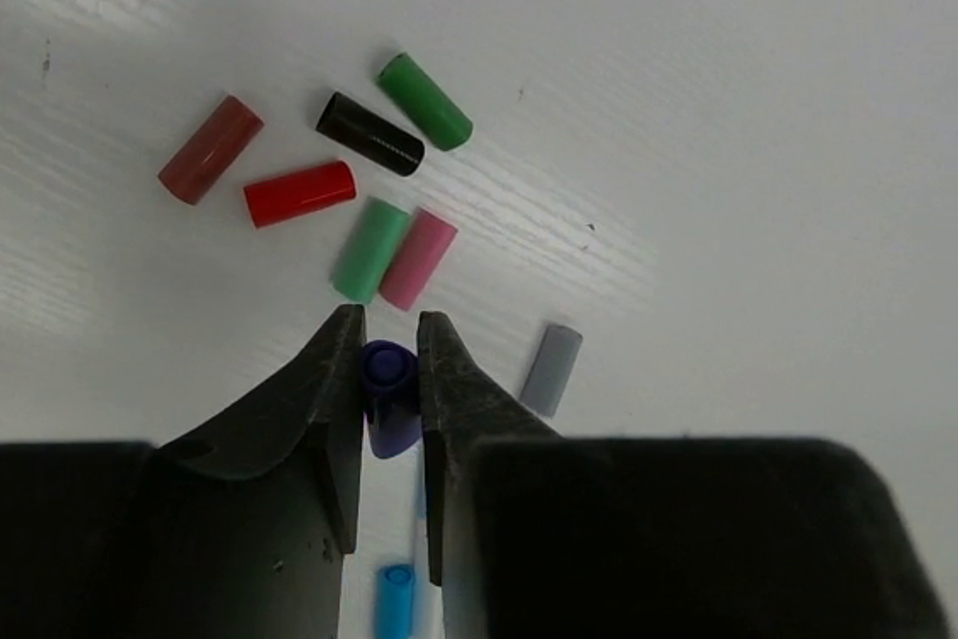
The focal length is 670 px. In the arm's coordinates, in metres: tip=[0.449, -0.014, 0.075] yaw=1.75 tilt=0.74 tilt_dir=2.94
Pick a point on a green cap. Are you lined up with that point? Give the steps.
Green cap: at (401, 79)
Where the gripper would land if it went straight down: (339, 265)
Offset right in the image ≈ 0.018 m
Offset up in the image ≈ 0.055 m
Image right, in the arm's axes = (cos(yaw), sin(yaw)) = (cos(1.75), sin(1.75)) = (-0.178, 0.984)
Image up, in the arm's axes = (-sin(yaw), cos(yaw)) = (-0.984, -0.178)
Move = offset right × image right + offset up × image up = 0.018 × (-0.178, 0.984) + 0.055 × (-0.984, -0.178) = (-0.057, 0.008) m
Target = tip + move = (0.449, -0.014) + (-0.057, 0.008) = (0.392, -0.006) m
Length of the move = √((-0.057)² + 0.008²) = 0.058 m
Lined up (within 0.02 m)? 0.058 ≥ 0.02, so no
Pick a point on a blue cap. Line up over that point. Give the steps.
Blue cap: at (393, 578)
Where the gripper would land if it went straight down: (339, 265)
Offset right in the image ≈ 0.016 m
Offset up in the image ≈ -0.117 m
Image right, in the arm's axes = (cos(yaw), sin(yaw)) = (cos(1.75), sin(1.75)) = (-0.178, 0.984)
Image up, in the arm's axes = (-sin(yaw), cos(yaw)) = (-0.984, -0.178)
Move = offset right × image right + offset up × image up = 0.016 × (-0.178, 0.984) + (-0.117) × (-0.984, -0.178) = (0.112, 0.037) m
Target = tip + move = (0.449, -0.014) + (0.112, 0.037) = (0.561, 0.023) m
Length of the move = √(0.112² + 0.037²) = 0.118 m
Lined up to begin with (within 0.02 m)? 0.118 ≥ 0.02, so no
